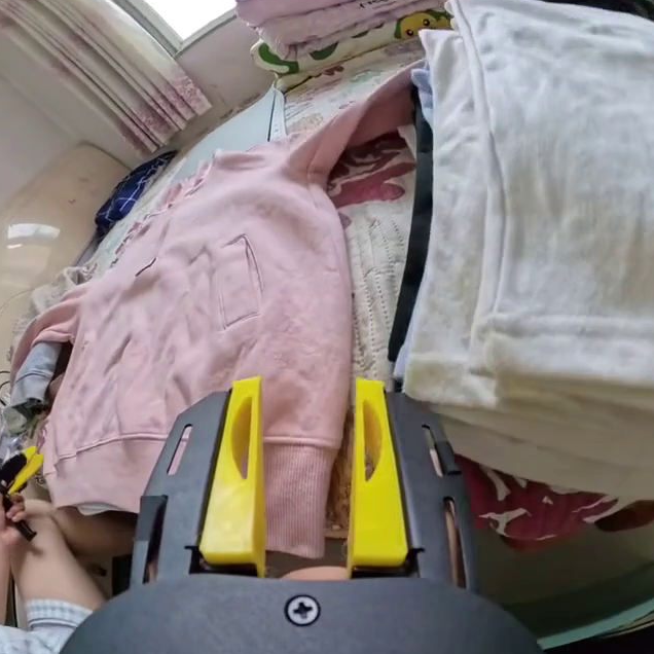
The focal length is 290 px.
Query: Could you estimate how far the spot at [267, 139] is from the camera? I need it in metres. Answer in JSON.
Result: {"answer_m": 0.639}
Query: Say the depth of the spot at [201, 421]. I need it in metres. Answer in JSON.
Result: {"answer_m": 0.086}
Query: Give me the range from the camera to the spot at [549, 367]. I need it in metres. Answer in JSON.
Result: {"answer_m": 0.082}
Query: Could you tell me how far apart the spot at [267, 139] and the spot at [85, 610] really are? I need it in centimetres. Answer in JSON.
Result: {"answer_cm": 106.4}
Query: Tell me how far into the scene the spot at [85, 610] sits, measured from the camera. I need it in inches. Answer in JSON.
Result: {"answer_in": 8.8}
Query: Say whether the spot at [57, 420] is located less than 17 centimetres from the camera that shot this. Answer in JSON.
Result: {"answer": false}
